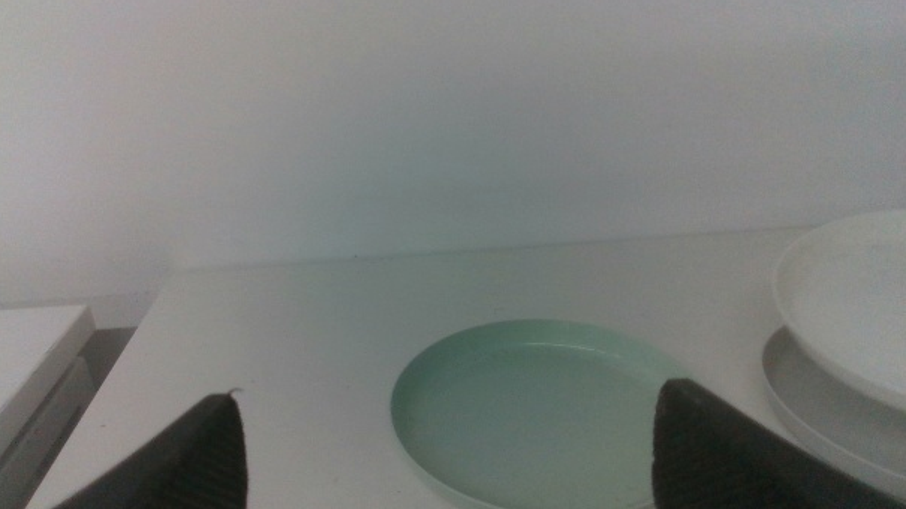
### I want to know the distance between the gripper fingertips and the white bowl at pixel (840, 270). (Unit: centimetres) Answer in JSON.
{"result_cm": 44.3}

